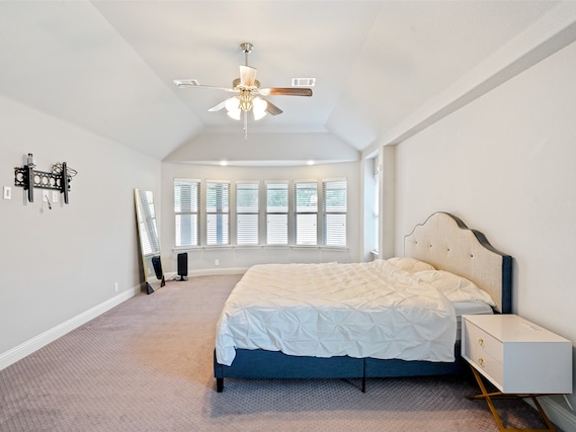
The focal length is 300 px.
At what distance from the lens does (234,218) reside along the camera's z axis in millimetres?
6541

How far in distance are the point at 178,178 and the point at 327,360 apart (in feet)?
16.6

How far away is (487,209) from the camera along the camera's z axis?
8.54 ft

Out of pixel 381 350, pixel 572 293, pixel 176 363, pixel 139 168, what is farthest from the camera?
pixel 139 168

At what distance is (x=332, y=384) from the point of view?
8.01ft

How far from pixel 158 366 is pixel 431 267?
293cm

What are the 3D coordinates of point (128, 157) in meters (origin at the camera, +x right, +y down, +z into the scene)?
(-2.63, -0.97, 4.87)

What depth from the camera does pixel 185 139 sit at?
577 cm

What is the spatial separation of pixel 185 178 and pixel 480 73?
212 inches

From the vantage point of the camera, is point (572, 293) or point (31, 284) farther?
point (31, 284)

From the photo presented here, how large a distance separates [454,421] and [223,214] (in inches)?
210

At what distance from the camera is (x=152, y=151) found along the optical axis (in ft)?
17.9

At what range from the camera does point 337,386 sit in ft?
7.92

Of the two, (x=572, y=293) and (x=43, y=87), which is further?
(x=43, y=87)

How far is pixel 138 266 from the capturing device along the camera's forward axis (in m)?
5.21

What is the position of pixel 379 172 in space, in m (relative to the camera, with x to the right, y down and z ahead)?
(1.52, -0.73, 4.92)

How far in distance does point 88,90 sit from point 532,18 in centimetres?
389

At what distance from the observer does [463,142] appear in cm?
294

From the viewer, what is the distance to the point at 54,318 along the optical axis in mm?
3264

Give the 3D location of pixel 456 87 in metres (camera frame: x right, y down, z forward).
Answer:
(1.54, -1.18, 2.71)

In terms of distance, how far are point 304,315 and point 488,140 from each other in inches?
85.7

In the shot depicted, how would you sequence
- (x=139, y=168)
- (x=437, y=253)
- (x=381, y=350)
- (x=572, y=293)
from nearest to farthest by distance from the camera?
1. (x=572, y=293)
2. (x=381, y=350)
3. (x=437, y=253)
4. (x=139, y=168)

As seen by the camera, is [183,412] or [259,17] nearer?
[183,412]
